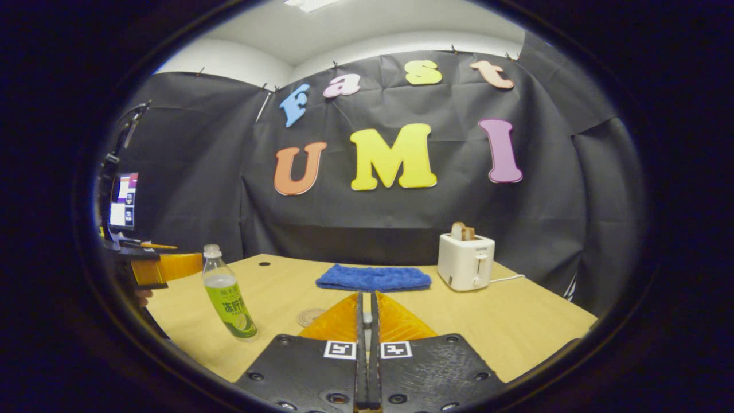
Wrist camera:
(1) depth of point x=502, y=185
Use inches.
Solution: 20.7 in
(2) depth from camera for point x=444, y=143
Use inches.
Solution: 24.6 in
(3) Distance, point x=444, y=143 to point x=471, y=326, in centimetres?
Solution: 67.2 cm
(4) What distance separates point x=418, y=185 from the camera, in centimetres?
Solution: 65.6 cm
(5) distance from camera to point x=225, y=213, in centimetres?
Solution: 84.5 cm
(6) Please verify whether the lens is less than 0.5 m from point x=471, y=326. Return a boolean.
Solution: true
